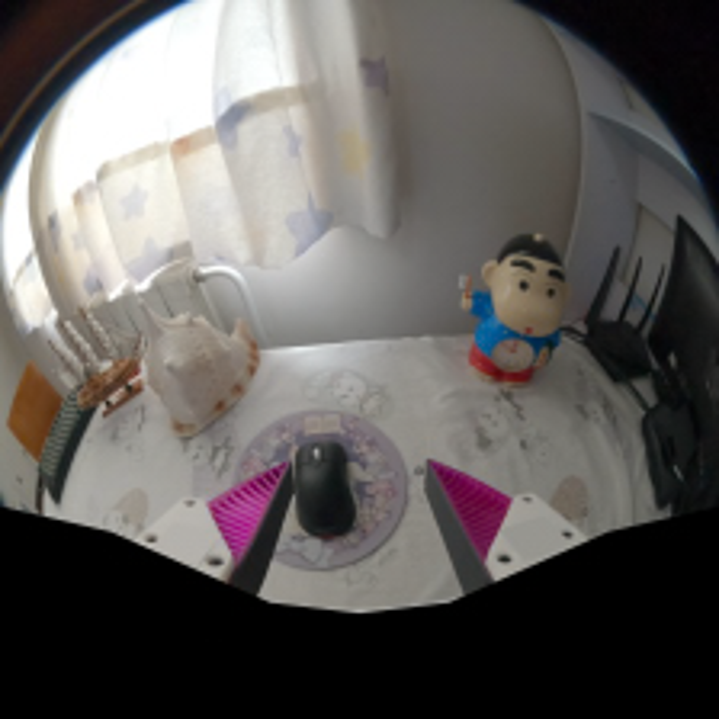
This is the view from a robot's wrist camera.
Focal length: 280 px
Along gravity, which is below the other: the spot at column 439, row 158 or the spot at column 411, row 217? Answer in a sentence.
It's the spot at column 411, row 217.

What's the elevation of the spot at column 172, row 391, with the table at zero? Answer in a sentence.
Its height is 86 millimetres.

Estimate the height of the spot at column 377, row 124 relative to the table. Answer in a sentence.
It's 348 millimetres up.

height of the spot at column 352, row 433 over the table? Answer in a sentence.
It's 0 millimetres up.

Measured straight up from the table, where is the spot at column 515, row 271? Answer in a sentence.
Its height is 188 millimetres.

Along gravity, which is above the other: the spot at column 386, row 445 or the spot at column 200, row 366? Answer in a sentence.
The spot at column 200, row 366 is higher.

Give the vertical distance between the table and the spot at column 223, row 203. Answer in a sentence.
Its height is 242 millimetres.

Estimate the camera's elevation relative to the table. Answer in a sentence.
It's 339 millimetres up.

